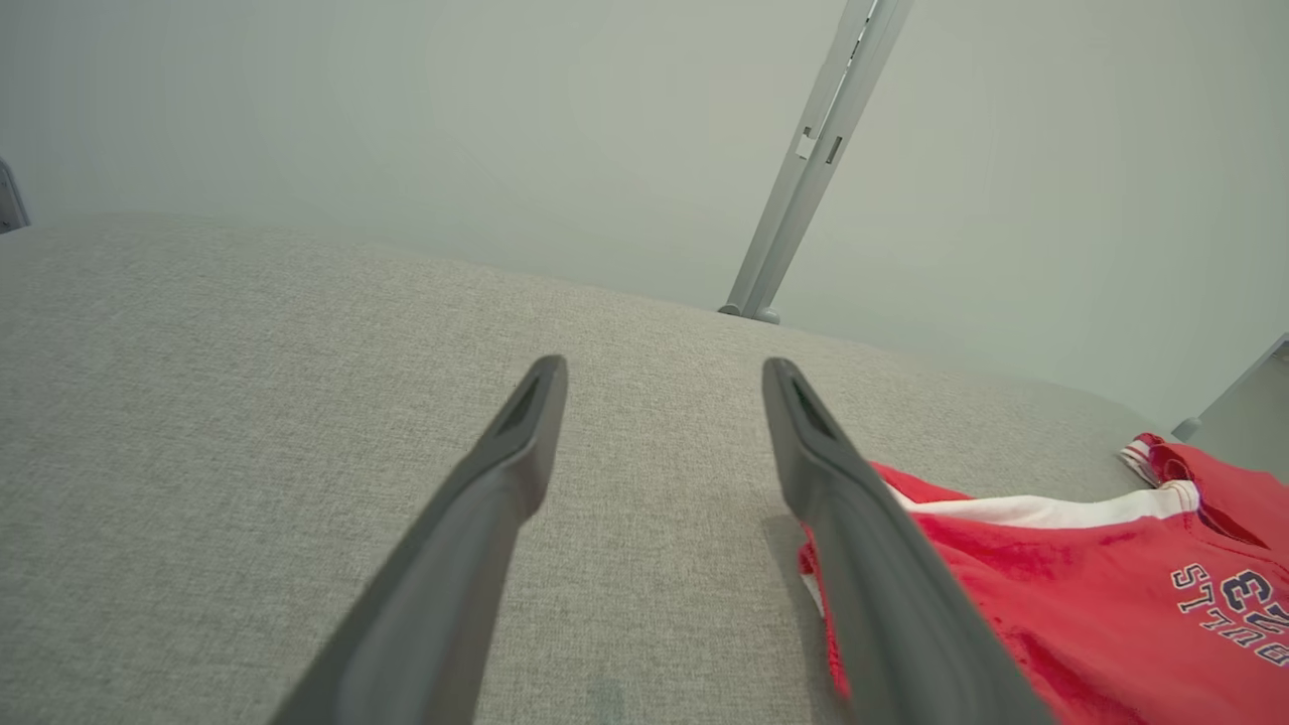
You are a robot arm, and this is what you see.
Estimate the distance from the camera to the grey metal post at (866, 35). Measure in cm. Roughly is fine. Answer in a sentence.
It's 57 cm away.

